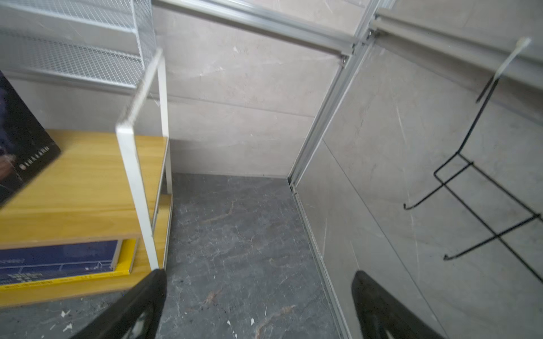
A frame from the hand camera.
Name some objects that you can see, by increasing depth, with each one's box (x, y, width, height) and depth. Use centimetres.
- blue book: [0, 240, 122, 45]; 31.7 cm
- yellow book: [0, 239, 137, 52]; 34.8 cm

